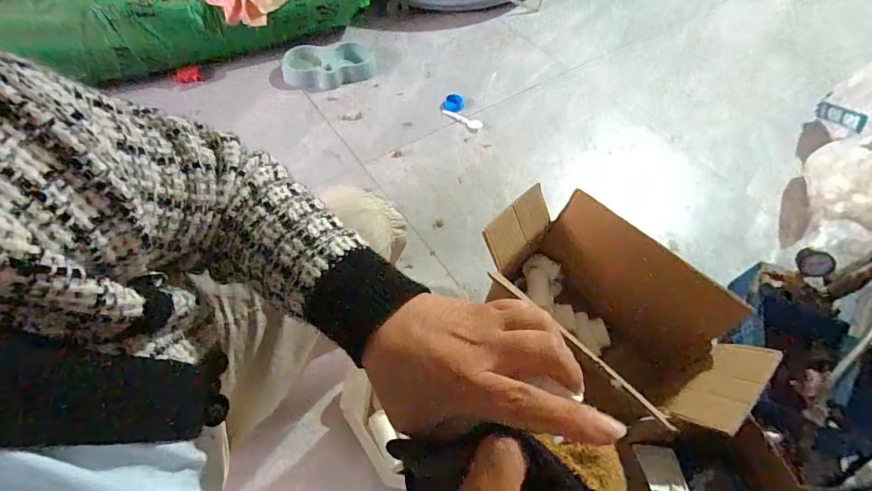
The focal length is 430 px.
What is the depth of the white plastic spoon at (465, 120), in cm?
128.2
